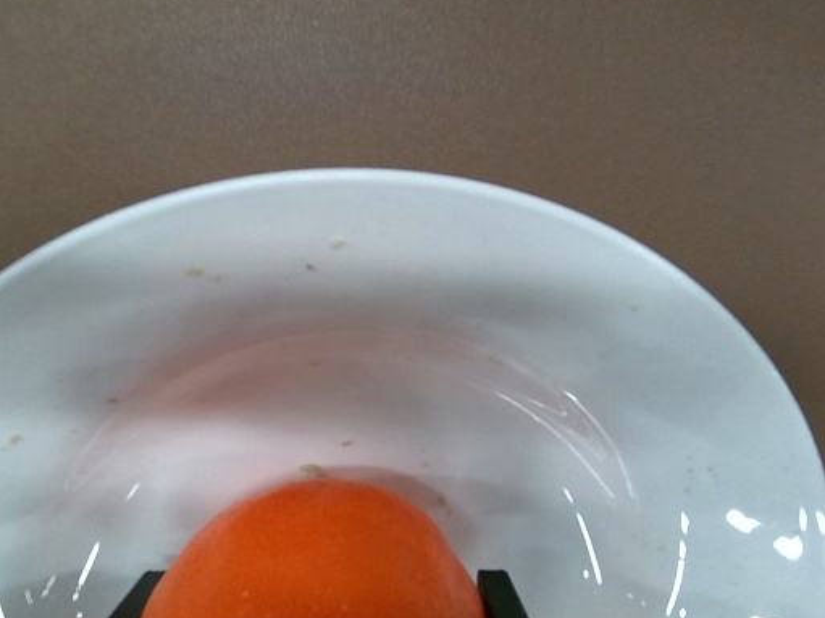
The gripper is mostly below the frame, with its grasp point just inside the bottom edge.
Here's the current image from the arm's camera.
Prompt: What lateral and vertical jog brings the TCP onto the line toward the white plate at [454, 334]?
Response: 0.030 metres to the right and 0.069 metres up

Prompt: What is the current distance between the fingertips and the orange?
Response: 0.063 metres

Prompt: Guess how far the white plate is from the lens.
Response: 0.138 metres

